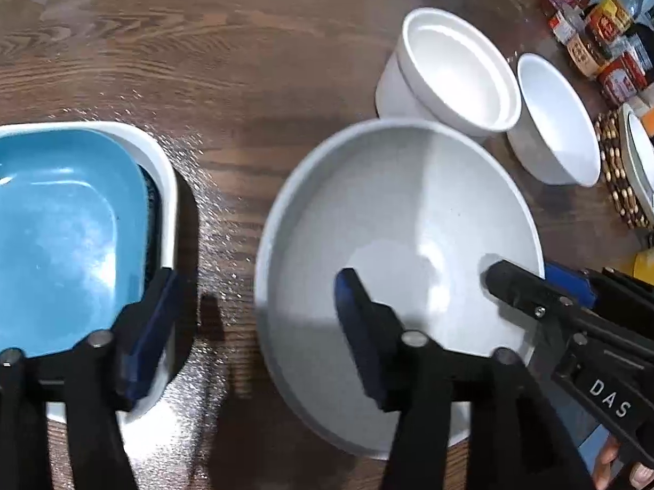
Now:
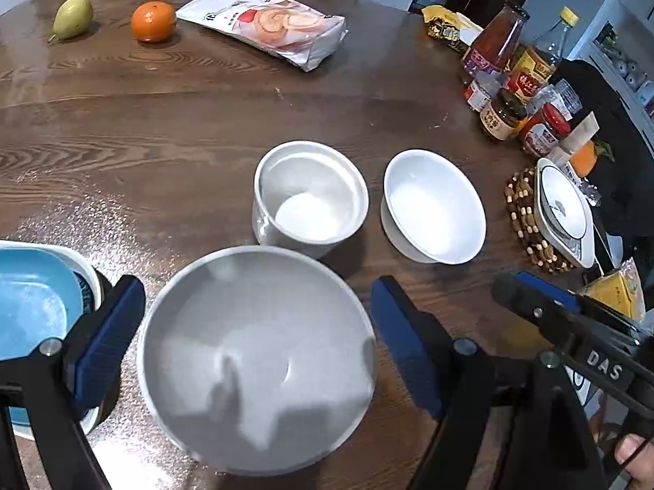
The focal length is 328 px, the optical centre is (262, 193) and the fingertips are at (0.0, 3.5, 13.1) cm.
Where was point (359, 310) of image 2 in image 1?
[526, 218]
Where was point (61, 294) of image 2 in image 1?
[109, 195]
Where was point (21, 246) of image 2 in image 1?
[52, 127]
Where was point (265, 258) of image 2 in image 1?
[429, 137]
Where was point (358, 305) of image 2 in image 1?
[525, 211]
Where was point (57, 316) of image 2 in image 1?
[102, 230]
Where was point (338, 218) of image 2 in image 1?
[488, 105]
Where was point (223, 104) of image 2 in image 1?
out of view
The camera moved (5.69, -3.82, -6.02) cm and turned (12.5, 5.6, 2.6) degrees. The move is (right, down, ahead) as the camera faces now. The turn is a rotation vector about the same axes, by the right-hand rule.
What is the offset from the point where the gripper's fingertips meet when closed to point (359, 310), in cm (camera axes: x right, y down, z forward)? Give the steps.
In image 1: (526, 218)
Lens distortion: too large to triangulate
Estimated depth ≈ 19.0 cm
Right of the camera ≈ 6.1 cm
Down from the camera ≈ 7.3 cm
Offset = (right, down, depth) - fingertips = (6.1, 7.3, 19.0) - (0.0, 3.5, 13.1) = (6.1, 3.8, 5.9) cm
Between the fingers? no
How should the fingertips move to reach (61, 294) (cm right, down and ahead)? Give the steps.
In image 1: (109, 195)
Lens distortion: too large to triangulate
Estimated depth ≈ 19.7 cm
Right of the camera ≈ -14.6 cm
Down from the camera ≈ 7.4 cm
Offset = (right, down, depth) - fingertips = (-14.6, 7.4, 19.7) - (0.0, 3.5, 13.1) = (-14.6, 3.9, 6.6) cm
Between the fingers? no
